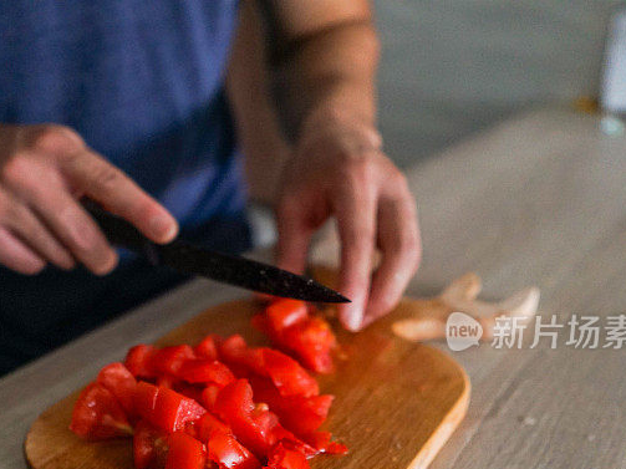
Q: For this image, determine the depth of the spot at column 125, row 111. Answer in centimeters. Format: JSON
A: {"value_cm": 62.9}
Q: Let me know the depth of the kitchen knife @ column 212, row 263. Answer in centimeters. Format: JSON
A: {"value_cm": 51.6}
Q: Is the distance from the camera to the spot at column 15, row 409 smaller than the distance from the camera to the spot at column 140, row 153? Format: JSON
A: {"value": true}
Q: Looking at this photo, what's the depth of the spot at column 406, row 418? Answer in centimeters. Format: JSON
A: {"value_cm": 47.2}
